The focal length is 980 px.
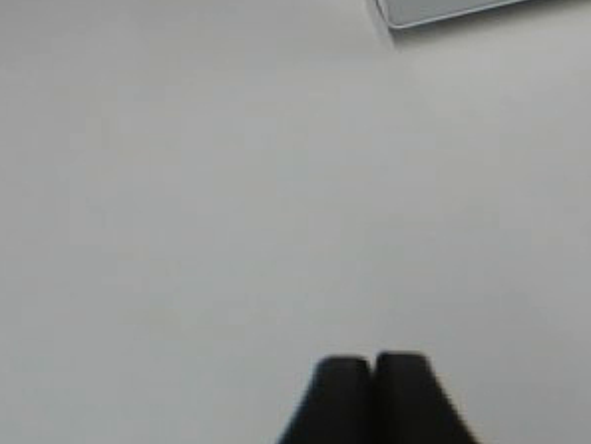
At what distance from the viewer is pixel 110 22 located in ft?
1.905

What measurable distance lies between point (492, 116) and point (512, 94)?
0.018 meters

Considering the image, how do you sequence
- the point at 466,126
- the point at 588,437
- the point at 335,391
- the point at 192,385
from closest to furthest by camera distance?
the point at 335,391, the point at 588,437, the point at 192,385, the point at 466,126

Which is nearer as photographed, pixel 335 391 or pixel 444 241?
pixel 335 391

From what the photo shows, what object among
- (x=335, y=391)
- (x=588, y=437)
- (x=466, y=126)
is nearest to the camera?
(x=335, y=391)

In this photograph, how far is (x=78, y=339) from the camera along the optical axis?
0.441 meters

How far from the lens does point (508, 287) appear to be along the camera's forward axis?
413 mm

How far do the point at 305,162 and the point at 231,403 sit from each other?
5.17 inches

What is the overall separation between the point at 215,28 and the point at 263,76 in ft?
0.177

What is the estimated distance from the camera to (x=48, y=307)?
0.456 m

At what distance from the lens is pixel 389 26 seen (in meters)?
0.508

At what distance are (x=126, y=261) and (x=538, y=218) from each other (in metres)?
0.190

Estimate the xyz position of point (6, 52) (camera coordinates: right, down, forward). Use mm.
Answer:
(-166, -99, 581)

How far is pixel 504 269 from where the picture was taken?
1.374ft

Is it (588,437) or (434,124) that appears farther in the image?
(434,124)

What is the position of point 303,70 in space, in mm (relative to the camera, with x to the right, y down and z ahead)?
(4, -81, 523)

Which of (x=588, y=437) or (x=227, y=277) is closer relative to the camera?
(x=588, y=437)

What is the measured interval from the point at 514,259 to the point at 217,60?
21.1 cm

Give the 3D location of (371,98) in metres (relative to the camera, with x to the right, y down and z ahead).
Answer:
(0.039, -0.063, 0.500)

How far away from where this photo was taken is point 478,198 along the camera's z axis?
17.58 inches

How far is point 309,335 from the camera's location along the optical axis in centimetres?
41.8

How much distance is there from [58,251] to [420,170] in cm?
17.5

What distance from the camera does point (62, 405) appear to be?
421 mm
